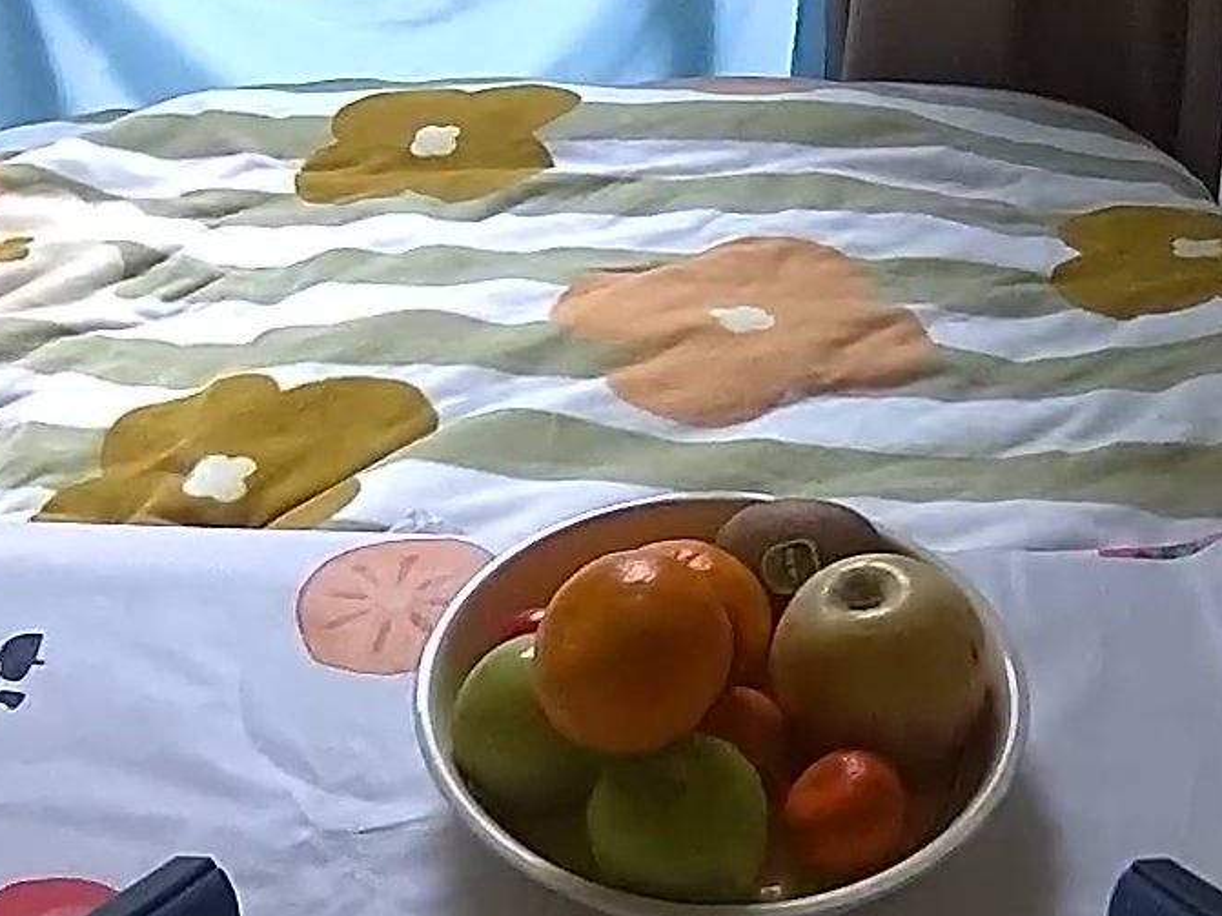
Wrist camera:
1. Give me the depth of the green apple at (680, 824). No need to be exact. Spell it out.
thirty-eight centimetres
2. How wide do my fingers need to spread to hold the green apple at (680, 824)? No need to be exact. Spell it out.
five centimetres
